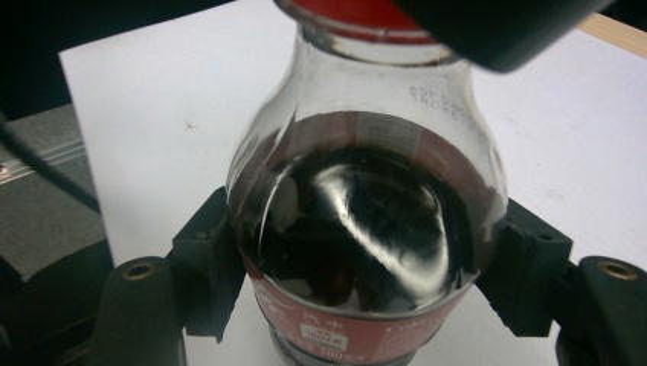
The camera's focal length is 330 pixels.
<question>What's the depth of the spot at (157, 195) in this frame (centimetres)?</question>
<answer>Measured from the camera, the spot at (157, 195) is 25.1 centimetres away.</answer>
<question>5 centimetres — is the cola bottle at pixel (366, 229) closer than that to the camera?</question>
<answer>no</answer>
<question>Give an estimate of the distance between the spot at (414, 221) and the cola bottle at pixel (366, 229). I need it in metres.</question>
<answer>The spot at (414, 221) and the cola bottle at pixel (366, 229) are 0.010 metres apart.</answer>
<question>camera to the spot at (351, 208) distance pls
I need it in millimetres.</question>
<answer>From the viewpoint of this photo, the spot at (351, 208) is 65 millimetres away.</answer>
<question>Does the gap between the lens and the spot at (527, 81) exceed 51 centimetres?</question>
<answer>no</answer>
